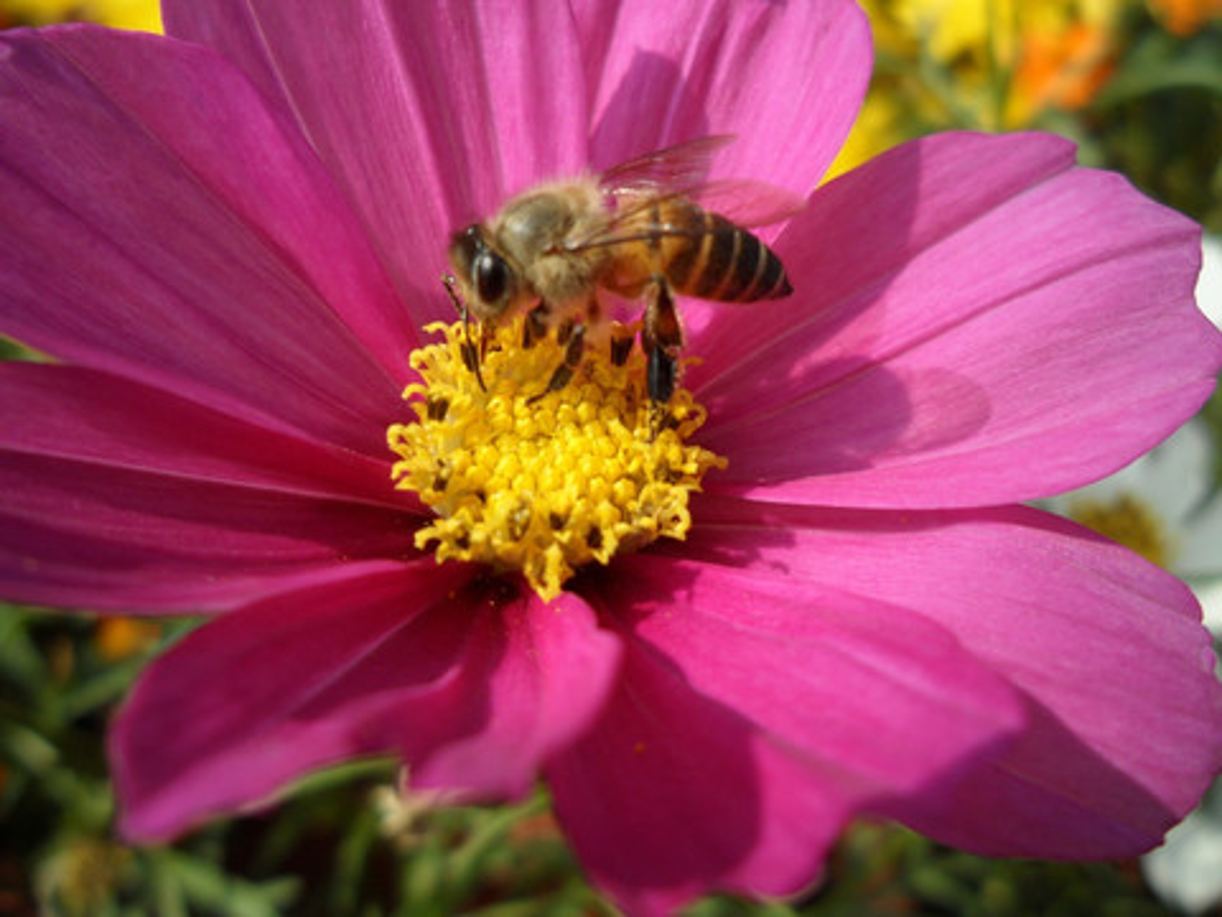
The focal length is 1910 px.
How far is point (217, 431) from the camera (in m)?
0.062
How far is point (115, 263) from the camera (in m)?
0.061
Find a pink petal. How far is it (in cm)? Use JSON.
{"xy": [357, 694], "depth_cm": 5.7}
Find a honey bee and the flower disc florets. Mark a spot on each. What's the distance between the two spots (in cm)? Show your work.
Honey bee: pixel (619, 258), depth: about 6.7 cm
Flower disc florets: pixel (543, 457), depth: about 6.6 cm
Gap in the image plane: about 0.7 cm
Depth gap = 6.7 - 6.6 = 0.1 cm
Straight-line distance = sqrt(gap in the image plane^2 + depth gap^2) = sqrt(0.7^2 + 0.1^2) = 0.7 cm
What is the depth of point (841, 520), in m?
0.067
